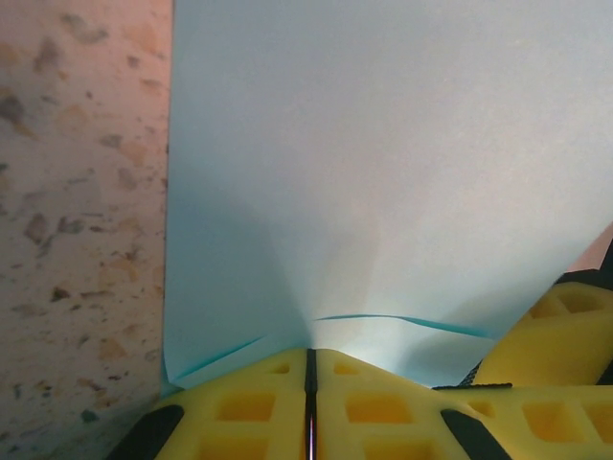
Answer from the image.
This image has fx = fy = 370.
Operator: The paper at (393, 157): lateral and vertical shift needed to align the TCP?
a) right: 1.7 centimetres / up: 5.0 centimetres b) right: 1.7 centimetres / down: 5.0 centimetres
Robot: a) right: 1.7 centimetres / up: 5.0 centimetres
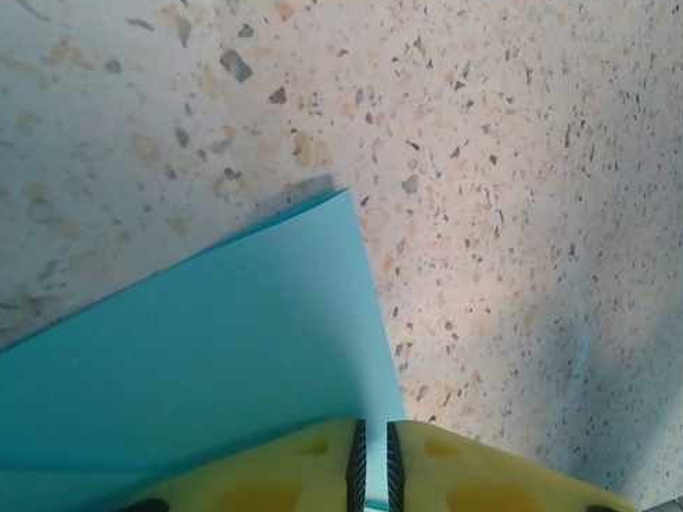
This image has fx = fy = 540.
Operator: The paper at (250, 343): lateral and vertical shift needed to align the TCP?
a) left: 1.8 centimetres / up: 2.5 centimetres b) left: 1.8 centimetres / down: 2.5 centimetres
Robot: a) left: 1.8 centimetres / up: 2.5 centimetres
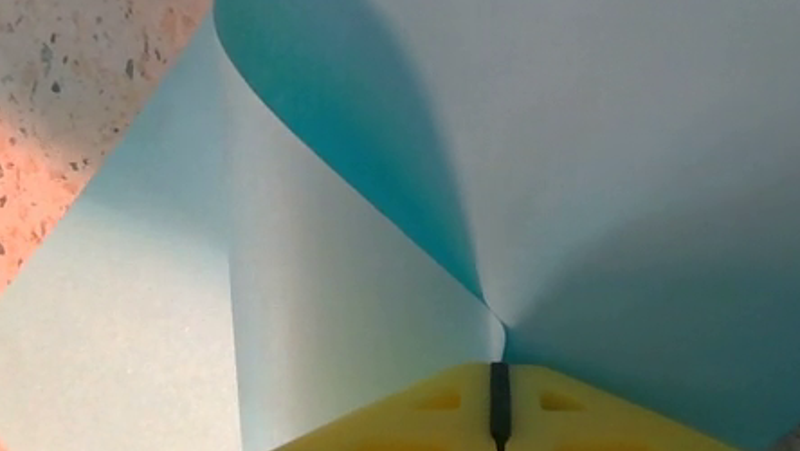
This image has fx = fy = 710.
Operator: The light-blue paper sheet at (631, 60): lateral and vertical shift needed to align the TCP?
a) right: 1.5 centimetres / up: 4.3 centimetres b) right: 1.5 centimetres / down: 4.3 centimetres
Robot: a) right: 1.5 centimetres / up: 4.3 centimetres
